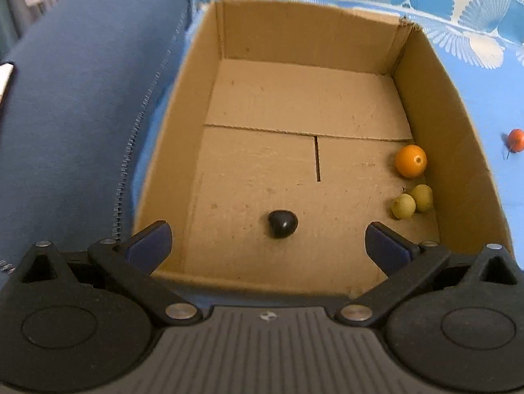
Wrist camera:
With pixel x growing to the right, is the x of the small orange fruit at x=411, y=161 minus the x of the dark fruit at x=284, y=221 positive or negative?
positive
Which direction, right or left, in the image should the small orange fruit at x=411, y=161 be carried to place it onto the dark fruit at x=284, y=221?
left
